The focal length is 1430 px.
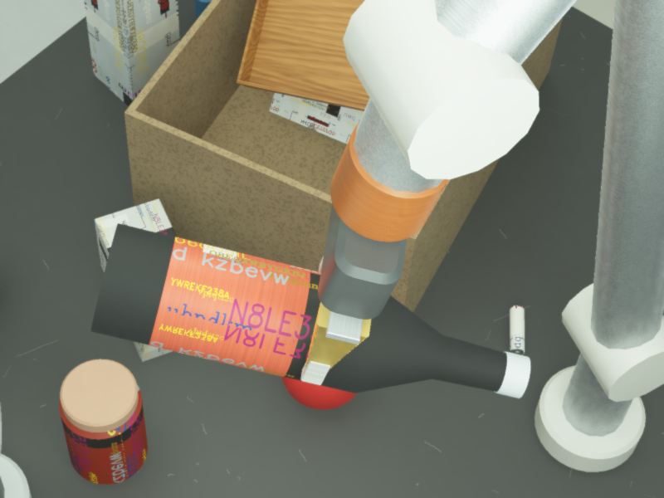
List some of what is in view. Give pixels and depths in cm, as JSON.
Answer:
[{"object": "bottle", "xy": [273, 319], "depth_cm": 95.0}]

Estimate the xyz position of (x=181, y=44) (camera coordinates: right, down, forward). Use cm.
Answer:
(-14.6, -19.8, 138.5)

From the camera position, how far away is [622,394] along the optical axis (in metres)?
1.22

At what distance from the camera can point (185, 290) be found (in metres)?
0.94

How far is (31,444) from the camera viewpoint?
1321 millimetres

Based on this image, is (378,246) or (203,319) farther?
(203,319)

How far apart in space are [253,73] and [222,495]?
0.43 meters

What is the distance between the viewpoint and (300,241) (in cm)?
135.7

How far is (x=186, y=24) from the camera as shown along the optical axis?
1630 mm

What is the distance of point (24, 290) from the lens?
1.42 metres

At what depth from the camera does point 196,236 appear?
1.44m

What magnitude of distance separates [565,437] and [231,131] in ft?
1.63

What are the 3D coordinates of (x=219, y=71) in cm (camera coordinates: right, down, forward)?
(-11.8, -18.6, 150.1)

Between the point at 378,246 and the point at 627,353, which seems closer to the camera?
the point at 378,246

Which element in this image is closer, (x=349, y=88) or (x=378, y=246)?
(x=378, y=246)

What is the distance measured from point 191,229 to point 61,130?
209 millimetres

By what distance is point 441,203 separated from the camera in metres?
1.32

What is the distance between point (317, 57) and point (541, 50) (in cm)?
24.4
